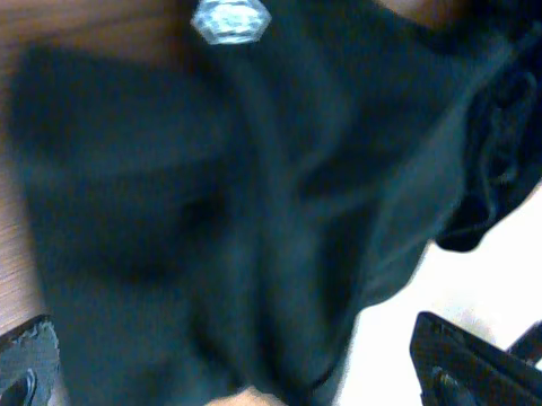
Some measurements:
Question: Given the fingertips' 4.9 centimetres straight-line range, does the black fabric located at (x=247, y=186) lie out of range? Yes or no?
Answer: Yes

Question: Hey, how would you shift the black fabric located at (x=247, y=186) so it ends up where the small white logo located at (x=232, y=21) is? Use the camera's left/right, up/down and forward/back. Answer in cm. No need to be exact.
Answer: 1 left; 7 up; 2 back

